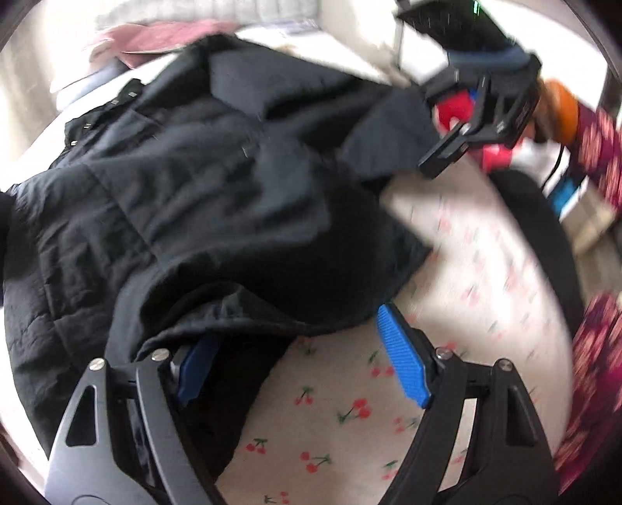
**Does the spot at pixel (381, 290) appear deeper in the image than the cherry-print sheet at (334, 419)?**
Yep.

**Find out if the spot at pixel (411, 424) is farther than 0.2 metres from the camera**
Nope.

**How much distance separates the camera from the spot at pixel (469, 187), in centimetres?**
23.9 centimetres.

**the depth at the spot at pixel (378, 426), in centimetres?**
10.6 centimetres.

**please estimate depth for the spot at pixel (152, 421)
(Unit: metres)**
0.043 metres.

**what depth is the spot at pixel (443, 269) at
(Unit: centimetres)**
17.9 centimetres.

